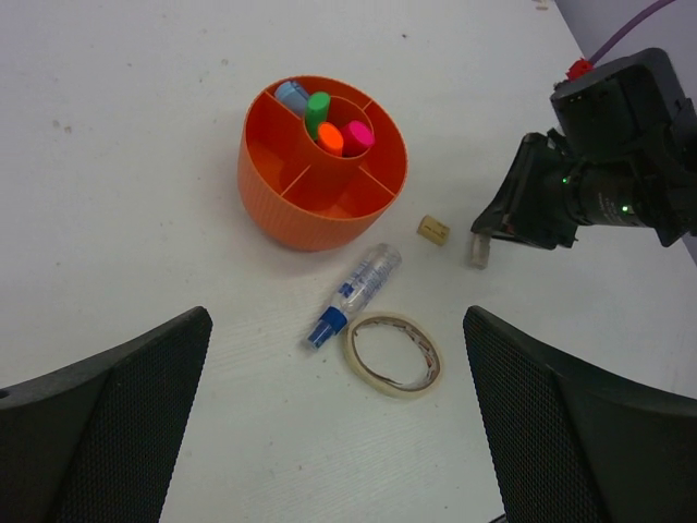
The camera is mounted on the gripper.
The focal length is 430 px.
The range offset of the spot at 582,319 beyond the spot at 312,97 is 0.194 meters.
Comparing the spot at 650,306 with the orange organizer seen at 273,208, the nearer to the camera is the orange organizer seen at 273,208.
Measured from the camera, the spot at 261,308 is 0.394 meters away.
Along the camera's viewing axis, the spot at 316,295 is 0.417 meters out.
Weighing the spot at 643,406 against the spot at 302,109 for camera distance, the nearer is the spot at 643,406.
The 3D distance between the orange organizer seen at 273,208 and the spot at 643,406 comes to 0.316 meters.
